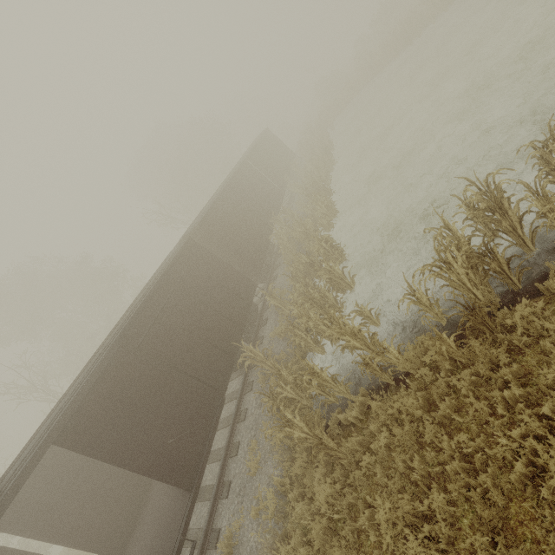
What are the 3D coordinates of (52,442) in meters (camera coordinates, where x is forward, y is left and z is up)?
(5.69, 4.61, -3.39)

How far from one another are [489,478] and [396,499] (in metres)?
1.58

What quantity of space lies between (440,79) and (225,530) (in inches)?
873

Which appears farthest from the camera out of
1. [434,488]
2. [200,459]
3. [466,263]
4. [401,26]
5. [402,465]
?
[401,26]

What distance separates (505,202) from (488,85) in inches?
396

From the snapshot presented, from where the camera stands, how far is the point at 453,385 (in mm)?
5406

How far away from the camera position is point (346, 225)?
46.8 ft

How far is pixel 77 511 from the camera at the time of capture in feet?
25.6

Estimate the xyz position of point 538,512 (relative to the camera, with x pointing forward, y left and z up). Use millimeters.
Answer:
(3674, -3450, -3106)

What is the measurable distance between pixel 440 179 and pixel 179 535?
13150mm

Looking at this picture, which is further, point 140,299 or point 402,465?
point 140,299

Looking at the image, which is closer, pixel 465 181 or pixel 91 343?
pixel 465 181

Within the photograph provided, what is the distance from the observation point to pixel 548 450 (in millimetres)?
3428

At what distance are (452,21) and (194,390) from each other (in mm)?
27787

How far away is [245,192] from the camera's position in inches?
663

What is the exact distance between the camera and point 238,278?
12281 millimetres

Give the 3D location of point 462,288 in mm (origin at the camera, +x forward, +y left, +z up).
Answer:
(5656, -3774, -221)

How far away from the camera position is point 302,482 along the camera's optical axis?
267 inches

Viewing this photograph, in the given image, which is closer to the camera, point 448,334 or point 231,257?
point 448,334

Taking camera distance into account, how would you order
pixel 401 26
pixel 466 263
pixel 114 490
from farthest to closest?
pixel 401 26 > pixel 114 490 > pixel 466 263

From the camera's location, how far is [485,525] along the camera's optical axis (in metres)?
3.87

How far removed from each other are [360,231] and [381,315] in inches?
220

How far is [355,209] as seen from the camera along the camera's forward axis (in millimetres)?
14539
